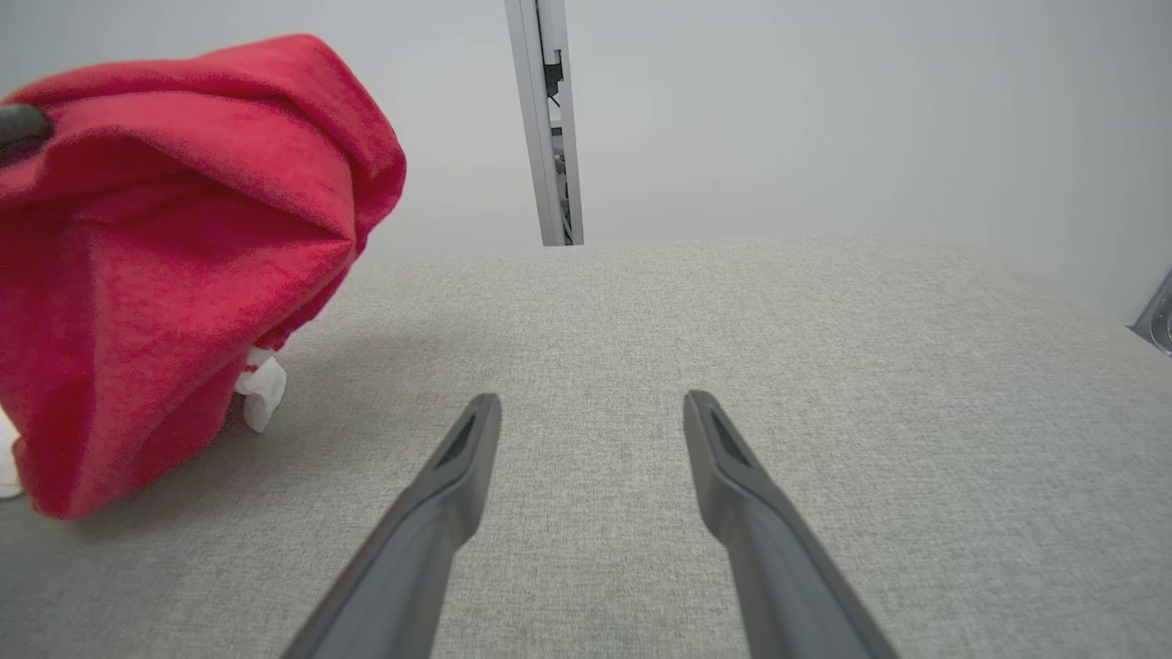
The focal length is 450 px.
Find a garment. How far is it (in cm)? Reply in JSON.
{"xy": [165, 229], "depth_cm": 13.9}
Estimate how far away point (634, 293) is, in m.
0.318
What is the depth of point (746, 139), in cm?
59.4
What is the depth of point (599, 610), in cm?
14.8
